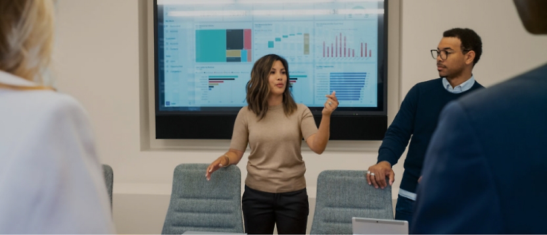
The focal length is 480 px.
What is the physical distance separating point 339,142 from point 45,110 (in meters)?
4.00

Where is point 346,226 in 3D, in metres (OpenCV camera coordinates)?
(0.43, 0.65, 2.86)

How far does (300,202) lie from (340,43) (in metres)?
2.04

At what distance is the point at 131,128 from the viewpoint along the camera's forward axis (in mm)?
4656

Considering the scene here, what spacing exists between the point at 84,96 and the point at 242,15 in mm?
1752

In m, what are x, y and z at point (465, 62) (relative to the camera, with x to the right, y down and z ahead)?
(1.11, -0.32, 2.77)

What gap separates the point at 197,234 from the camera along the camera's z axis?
2393 millimetres

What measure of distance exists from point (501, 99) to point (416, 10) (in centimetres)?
398

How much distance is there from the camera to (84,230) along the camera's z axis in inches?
30.3

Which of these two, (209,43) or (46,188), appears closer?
(46,188)

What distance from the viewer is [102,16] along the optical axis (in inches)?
182

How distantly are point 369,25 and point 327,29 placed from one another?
1.25ft

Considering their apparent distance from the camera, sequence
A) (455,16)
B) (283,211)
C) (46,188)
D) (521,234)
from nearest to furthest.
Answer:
(521,234), (46,188), (283,211), (455,16)

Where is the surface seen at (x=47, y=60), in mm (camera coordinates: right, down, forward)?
(-395, -99, 839)

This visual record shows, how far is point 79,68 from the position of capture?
4.70m

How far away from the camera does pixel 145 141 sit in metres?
4.80

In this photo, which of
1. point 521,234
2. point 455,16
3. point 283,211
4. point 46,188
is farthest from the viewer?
point 455,16

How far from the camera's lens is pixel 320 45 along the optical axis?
4484mm

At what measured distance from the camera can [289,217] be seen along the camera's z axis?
2.86m

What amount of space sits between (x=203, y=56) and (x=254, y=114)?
1.78 metres

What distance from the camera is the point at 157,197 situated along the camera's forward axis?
428 cm

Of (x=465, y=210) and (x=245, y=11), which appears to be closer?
(x=465, y=210)

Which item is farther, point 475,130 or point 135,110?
point 135,110
